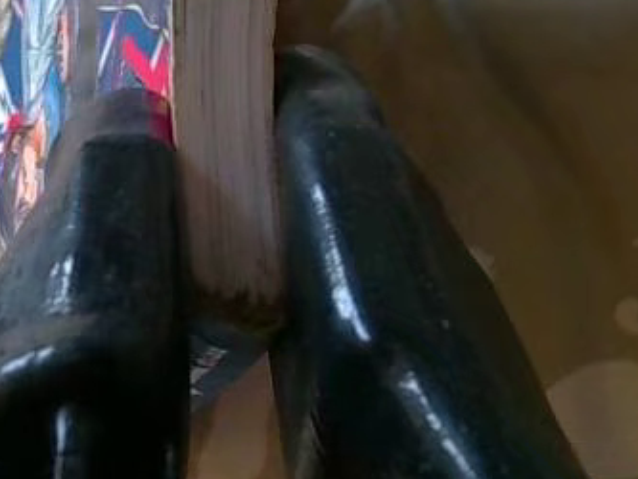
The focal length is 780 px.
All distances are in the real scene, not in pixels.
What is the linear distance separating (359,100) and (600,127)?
9.7 centimetres

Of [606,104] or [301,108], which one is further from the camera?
[606,104]

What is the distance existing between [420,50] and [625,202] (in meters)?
0.054

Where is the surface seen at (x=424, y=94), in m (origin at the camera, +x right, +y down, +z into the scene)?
(0.023, -0.033, 0.176)

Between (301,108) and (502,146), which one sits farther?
(502,146)

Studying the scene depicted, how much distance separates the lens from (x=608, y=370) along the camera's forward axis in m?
0.157

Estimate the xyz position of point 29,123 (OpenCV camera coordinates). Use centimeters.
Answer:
(-9.1, -3.6, 23.0)

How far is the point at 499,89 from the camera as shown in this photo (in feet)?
0.554

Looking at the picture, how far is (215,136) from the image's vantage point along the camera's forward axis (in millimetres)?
71

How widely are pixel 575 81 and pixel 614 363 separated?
55 mm

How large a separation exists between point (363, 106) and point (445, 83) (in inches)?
4.05

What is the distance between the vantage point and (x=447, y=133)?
0.173 meters

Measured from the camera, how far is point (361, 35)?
18.5cm

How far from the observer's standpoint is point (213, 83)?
0.234ft

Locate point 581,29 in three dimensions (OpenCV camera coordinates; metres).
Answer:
(0.053, -0.043, 0.162)

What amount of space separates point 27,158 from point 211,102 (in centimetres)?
18.4

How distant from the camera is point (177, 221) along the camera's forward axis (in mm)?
65

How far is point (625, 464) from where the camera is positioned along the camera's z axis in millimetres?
156

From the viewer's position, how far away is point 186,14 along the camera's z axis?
0.071 metres
